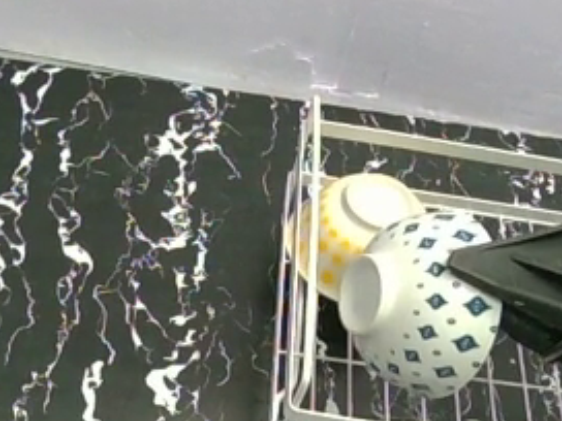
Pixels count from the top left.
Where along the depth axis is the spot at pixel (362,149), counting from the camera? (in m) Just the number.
0.80

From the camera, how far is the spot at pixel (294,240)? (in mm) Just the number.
605

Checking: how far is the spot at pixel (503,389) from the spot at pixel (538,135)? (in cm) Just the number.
33

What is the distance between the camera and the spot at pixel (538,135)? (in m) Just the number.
0.88

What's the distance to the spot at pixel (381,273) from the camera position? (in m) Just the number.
0.47

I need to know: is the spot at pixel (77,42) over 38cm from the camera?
Yes

